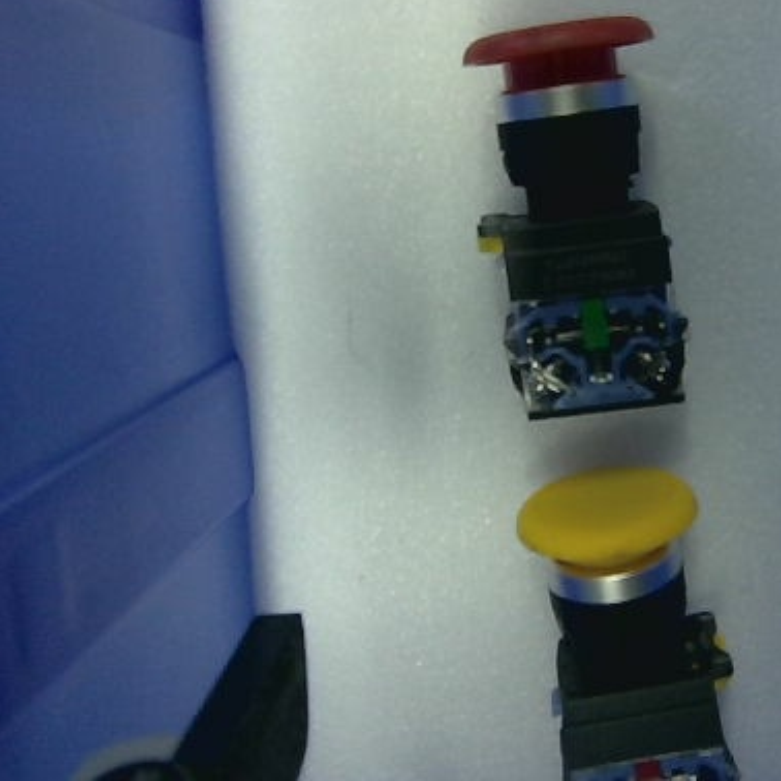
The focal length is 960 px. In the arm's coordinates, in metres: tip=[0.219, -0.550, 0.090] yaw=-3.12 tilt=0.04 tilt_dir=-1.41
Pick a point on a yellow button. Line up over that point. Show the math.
Yellow button: pixel (598, 521)
Where the gripper would land: (595, 559)
Gap right in the image: about 0.000 m
Gap up in the image: about 0.007 m
Image right, in the arm's axes = (cos(yaw), sin(yaw)) = (cos(-3.12), sin(-3.12)) = (-1.000, -0.022)
Image up, in the arm's axes = (-sin(yaw), cos(yaw)) = (0.022, -1.000)
Move = gap right * image right + gap up * image up = 0.000 * (-1.000, -0.022) + 0.007 * (0.022, -1.000) = (0.000, -0.007) m
New position = tip + move = (0.219, -0.550) + (0.000, -0.007) = (0.219, -0.557) m
Length of the move = sqrt(0.000^2 + (-0.007)^2) = 0.007 m
Lined up before the move (within 0.02 m)? 0.007 < 0.02, so yes
